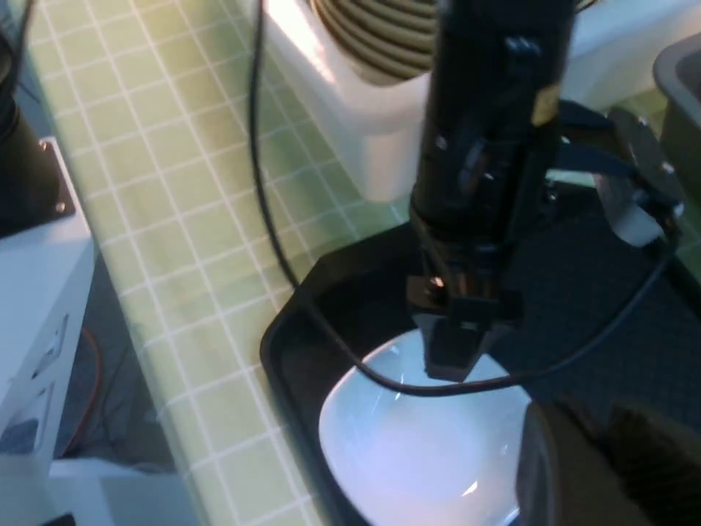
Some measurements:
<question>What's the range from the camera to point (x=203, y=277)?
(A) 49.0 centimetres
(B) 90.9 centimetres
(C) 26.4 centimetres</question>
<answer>A</answer>
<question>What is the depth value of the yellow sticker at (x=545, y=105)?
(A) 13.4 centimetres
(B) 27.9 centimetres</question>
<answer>B</answer>
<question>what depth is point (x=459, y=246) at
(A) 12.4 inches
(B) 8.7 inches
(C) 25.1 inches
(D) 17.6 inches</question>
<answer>A</answer>
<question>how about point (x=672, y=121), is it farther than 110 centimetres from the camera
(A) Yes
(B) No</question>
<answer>B</answer>
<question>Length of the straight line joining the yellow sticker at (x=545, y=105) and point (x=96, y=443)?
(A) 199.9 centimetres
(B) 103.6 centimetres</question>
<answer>B</answer>
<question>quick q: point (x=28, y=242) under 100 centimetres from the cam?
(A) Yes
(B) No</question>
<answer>A</answer>
